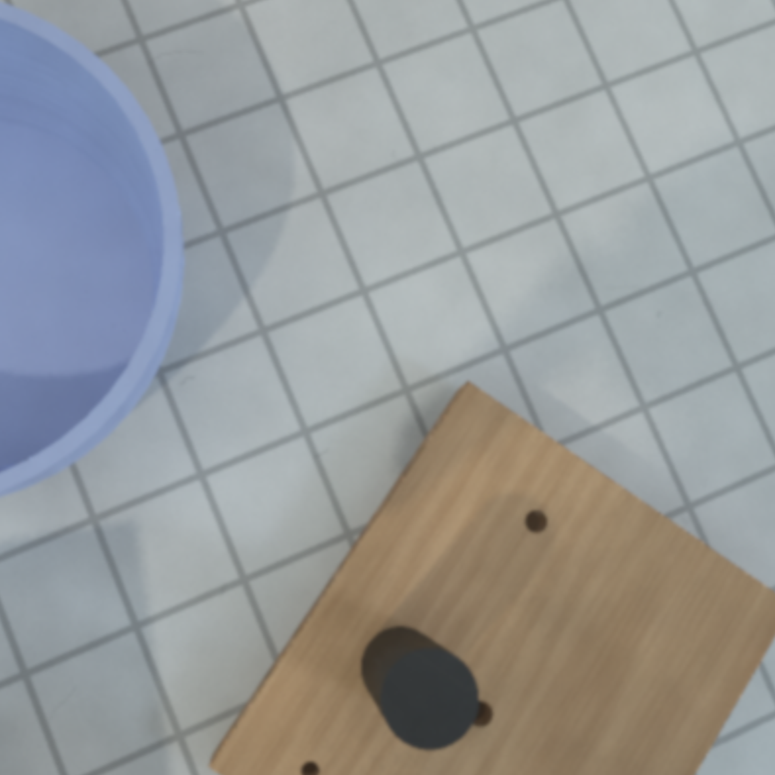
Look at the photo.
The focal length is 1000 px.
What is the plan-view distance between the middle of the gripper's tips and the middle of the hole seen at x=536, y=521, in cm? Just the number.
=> 8
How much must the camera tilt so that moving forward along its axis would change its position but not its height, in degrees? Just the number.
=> 80
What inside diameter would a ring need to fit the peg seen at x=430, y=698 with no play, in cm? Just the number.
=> 2
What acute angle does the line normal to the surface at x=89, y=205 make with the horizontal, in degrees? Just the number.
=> 90
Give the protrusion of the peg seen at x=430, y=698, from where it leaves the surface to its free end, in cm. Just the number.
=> 6
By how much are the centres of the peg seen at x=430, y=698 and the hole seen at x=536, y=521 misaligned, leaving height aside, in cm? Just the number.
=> 6
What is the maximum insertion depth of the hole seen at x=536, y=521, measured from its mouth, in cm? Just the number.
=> 1
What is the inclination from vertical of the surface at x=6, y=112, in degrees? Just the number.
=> 18
